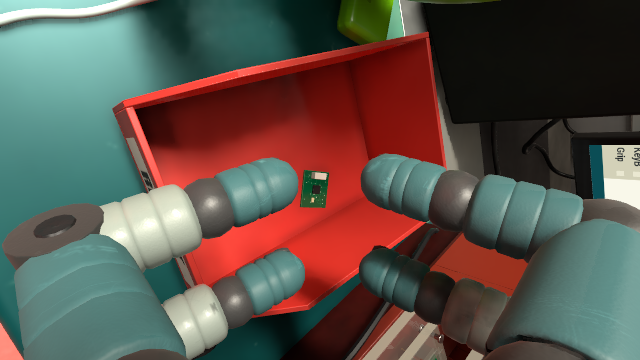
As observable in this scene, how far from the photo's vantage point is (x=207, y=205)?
0.081 meters

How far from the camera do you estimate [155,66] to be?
0.556 feet

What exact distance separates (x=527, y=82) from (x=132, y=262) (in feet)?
0.961

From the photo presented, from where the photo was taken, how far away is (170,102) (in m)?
0.173

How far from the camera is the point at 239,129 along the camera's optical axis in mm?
197

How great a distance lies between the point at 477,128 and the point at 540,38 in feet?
0.474

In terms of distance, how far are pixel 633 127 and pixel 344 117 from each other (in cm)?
51.5

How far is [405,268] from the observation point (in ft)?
0.348

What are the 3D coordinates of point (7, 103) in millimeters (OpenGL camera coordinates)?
(-129, 32, -137)

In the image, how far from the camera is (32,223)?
7.0 cm

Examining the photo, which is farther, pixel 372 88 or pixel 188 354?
pixel 372 88

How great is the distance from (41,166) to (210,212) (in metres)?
0.116

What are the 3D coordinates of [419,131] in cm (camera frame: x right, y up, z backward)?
(6.6, 3.2, -21.9)

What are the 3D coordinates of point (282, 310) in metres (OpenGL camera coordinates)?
(-0.018, -0.062, -0.156)

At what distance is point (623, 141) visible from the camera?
0.359 m

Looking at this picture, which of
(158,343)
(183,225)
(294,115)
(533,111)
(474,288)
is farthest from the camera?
(533,111)

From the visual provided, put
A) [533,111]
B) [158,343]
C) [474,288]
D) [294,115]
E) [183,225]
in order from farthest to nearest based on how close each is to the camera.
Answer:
[533,111], [294,115], [474,288], [183,225], [158,343]

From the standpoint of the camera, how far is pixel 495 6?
247 millimetres

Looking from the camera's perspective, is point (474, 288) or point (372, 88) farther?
point (372, 88)

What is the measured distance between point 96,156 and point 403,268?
0.148 meters

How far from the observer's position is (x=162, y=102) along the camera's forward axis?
16.5cm

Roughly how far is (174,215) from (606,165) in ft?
1.565

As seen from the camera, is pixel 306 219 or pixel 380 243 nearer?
pixel 380 243
